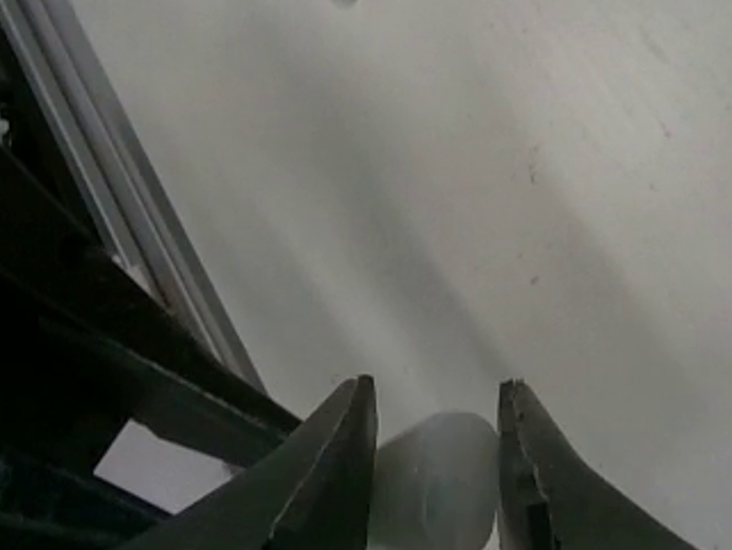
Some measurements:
Please report the distance between the lens and the spot at (x=660, y=498).
Answer: 24.9 centimetres
Compute the depth of the spot at (x=534, y=464) in camera coordinates.
Answer: 10.1 centimetres
Is the spot at (x=272, y=160) nearer to the camera than the spot at (x=33, y=514), or the other way round?
Answer: The spot at (x=33, y=514)
